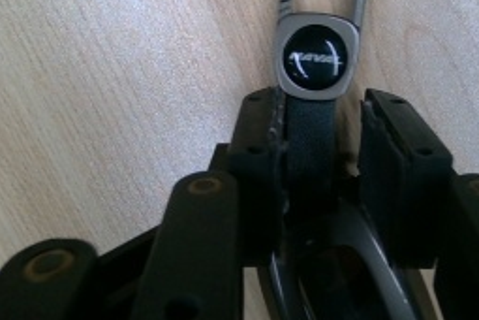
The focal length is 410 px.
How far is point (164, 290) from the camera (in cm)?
5.0
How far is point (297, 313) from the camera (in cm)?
8.8
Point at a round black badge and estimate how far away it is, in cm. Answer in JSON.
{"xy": [314, 51], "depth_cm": 8.6}
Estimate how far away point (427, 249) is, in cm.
7.7
